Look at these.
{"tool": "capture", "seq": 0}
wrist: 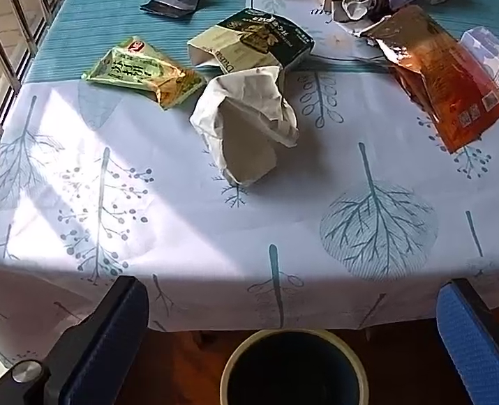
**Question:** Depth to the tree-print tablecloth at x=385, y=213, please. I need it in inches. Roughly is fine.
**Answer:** 13 in

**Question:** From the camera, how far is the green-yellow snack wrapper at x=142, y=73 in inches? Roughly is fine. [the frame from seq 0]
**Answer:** 16 in

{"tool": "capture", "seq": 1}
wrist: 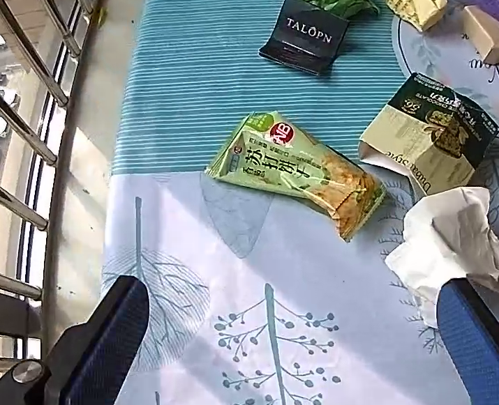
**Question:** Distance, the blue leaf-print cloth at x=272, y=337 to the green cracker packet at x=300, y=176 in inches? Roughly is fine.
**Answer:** 5 in

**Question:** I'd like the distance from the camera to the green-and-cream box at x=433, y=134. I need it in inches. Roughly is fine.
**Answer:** 11 in

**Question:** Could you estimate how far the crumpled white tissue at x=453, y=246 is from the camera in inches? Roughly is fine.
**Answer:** 10 in

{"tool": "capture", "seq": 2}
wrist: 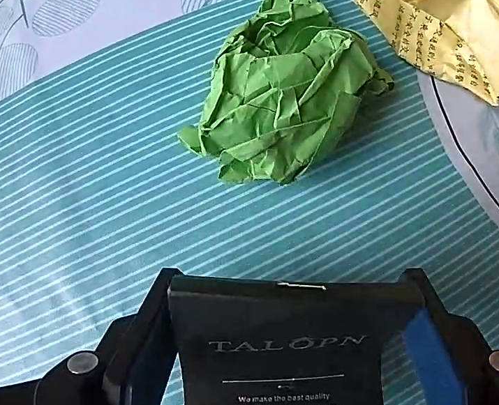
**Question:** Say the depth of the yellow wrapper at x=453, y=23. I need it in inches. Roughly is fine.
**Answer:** 6 in

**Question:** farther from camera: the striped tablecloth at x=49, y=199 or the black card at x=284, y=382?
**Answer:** the striped tablecloth

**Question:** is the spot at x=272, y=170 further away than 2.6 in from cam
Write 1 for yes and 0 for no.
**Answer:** 1

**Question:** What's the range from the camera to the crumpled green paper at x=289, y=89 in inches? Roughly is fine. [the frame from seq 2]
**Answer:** 5 in

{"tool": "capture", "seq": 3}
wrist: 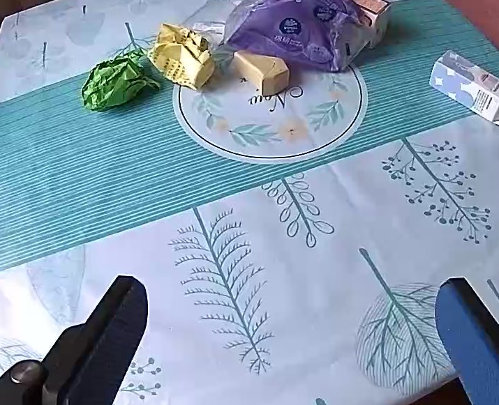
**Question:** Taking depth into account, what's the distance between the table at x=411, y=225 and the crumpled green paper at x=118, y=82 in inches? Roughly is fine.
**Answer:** 12 in

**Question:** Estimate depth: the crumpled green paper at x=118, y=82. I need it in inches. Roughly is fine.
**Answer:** 16 in

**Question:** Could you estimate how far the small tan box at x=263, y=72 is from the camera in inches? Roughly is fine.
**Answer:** 17 in

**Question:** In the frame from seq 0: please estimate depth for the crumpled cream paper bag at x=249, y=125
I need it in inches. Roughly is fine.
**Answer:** 13 in

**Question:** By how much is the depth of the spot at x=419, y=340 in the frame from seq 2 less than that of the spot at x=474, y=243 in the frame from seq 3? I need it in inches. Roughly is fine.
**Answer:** 9 in

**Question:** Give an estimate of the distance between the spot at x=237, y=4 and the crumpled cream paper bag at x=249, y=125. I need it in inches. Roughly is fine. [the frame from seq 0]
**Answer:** 9 in

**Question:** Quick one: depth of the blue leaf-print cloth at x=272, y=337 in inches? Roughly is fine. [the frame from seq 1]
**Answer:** 12 in

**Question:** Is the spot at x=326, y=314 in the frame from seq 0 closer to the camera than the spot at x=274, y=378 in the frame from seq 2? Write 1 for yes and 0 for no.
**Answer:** 0

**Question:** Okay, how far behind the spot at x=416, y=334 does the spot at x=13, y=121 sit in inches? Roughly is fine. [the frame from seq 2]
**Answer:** 3 in

